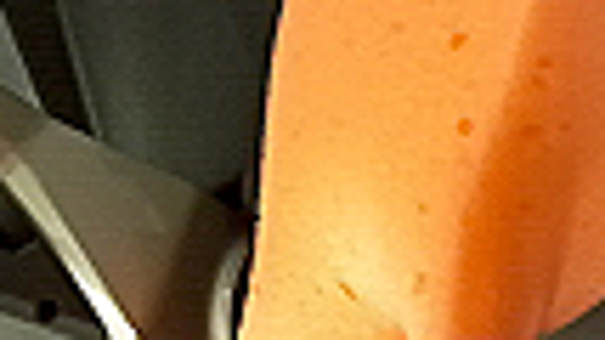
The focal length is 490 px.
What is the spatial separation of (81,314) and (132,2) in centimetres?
24.4

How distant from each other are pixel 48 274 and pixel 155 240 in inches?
1.55

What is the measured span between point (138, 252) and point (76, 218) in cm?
2.7

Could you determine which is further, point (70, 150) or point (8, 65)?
point (8, 65)

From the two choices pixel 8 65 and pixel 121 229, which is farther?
pixel 8 65

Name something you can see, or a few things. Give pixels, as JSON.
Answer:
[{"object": "orange sponge", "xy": [494, 121]}]

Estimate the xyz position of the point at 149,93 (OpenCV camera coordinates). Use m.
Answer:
(-0.109, -0.056, 0.367)

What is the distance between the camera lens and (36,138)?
21.0cm

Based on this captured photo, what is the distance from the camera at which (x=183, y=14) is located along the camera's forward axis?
1.102ft

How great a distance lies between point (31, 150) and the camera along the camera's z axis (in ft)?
0.677

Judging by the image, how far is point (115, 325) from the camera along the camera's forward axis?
19.6 cm

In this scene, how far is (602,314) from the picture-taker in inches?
8.12

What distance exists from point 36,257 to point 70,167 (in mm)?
36

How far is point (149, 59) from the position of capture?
0.363m

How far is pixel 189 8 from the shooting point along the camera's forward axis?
332mm

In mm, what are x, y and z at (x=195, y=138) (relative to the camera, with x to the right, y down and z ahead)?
(-72, -22, 349)

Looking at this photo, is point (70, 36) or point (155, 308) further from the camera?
point (70, 36)

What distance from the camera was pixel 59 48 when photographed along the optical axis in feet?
1.345
